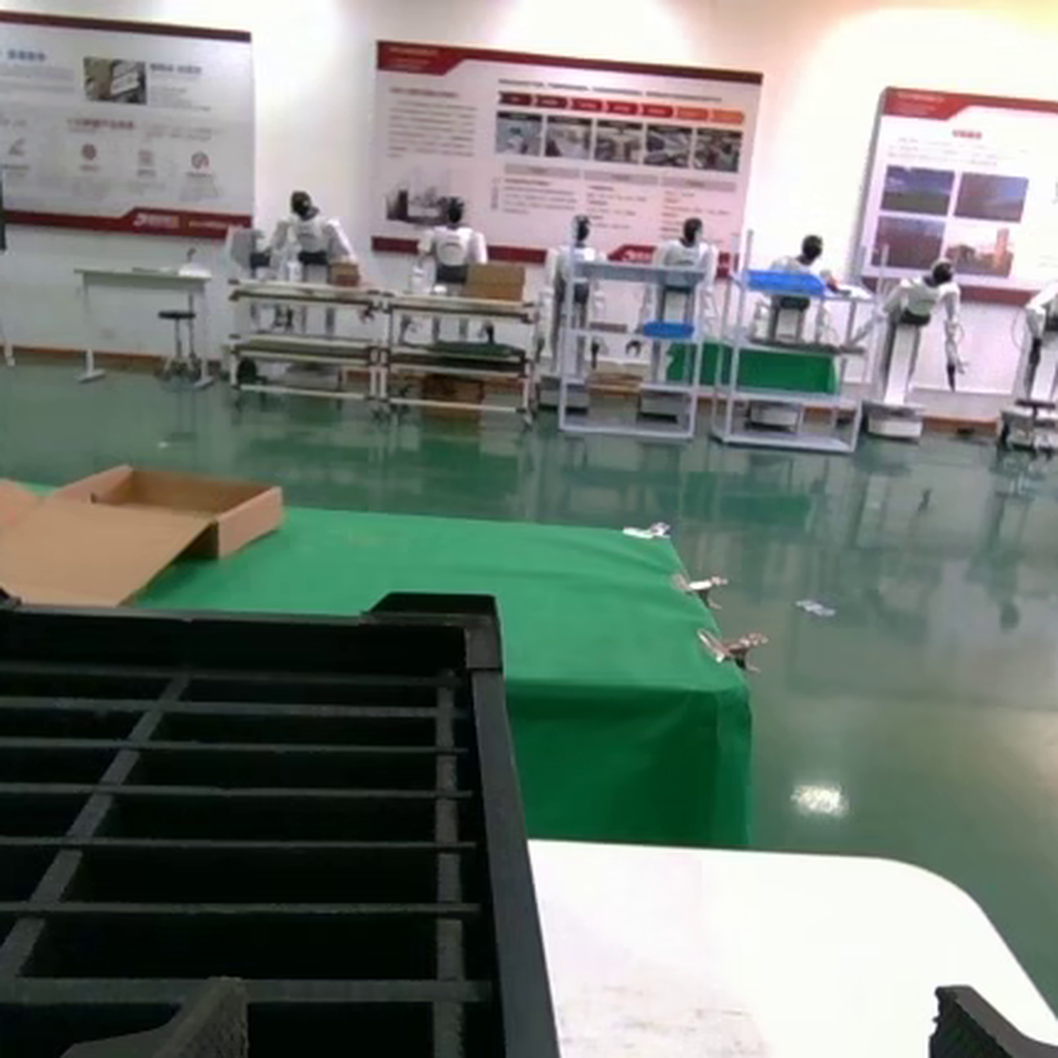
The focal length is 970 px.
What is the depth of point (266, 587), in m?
1.09
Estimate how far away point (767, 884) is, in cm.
55.6
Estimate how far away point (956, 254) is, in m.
6.29
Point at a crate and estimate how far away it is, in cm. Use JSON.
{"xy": [25, 821], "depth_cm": 38.4}
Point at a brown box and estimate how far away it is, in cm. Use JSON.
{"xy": [239, 509], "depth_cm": 121.5}
